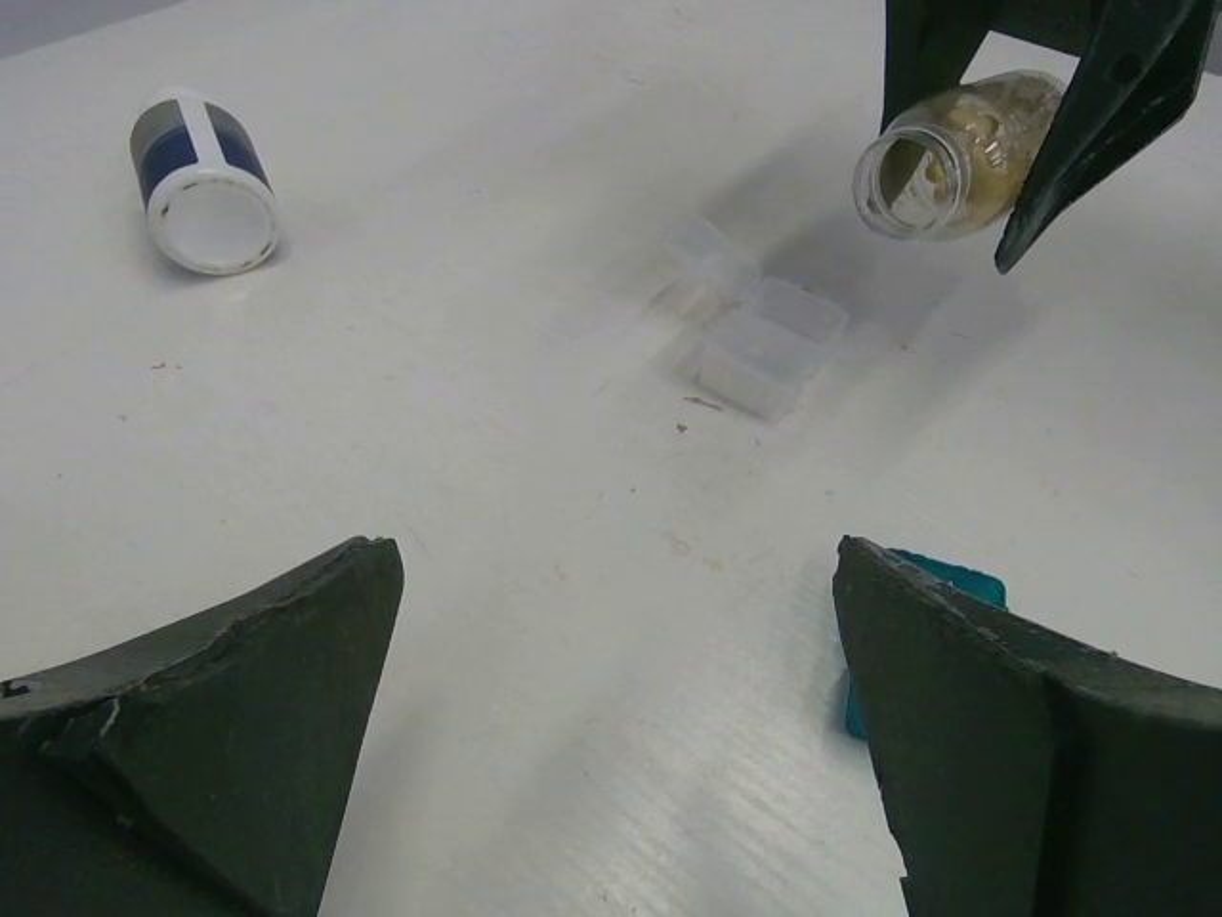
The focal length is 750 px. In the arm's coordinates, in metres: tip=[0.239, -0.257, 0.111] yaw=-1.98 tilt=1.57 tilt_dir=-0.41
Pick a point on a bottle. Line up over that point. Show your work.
Bottle: at (944, 172)
Where the gripper would land: (598, 726)
Gap right in the image ≈ 0.107 m
Gap up in the image ≈ 0.148 m
Image right, in the arm's axes = (cos(yaw), sin(yaw)) = (cos(-1.98), sin(-1.98)) = (-0.398, -0.917)
Image up, in the arm's axes = (-sin(yaw), cos(yaw)) = (0.917, -0.398)
Move = gap right × image right + gap up × image up = 0.107 × (-0.398, -0.917) + 0.148 × (0.917, -0.398) = (0.093, -0.157) m
Goal = tip + move = (0.239, -0.257) + (0.093, -0.157) = (0.332, -0.414) m
Distance to move = √(0.093² + (-0.157)²) = 0.182 m
Already lined up (within 0.02 m)? 0.182 ≥ 0.02, so no
